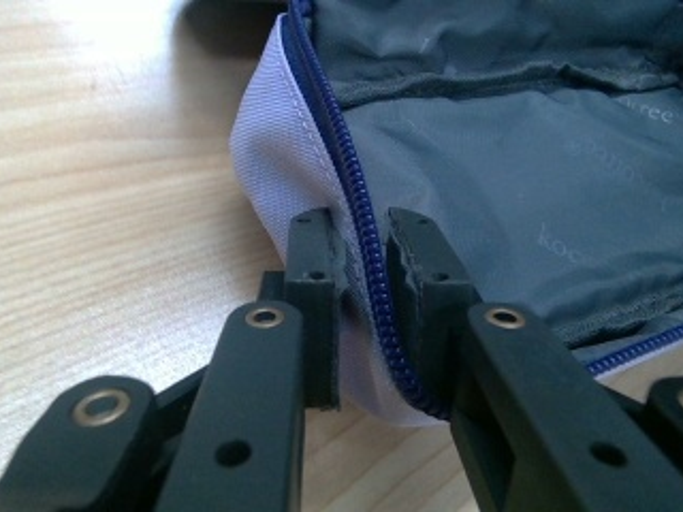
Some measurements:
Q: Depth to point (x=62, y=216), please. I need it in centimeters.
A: 13.7 cm.
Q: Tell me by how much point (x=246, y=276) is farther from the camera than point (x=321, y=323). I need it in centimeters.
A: 6.2 cm.
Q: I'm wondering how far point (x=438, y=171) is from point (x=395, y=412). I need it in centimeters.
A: 8.1 cm.
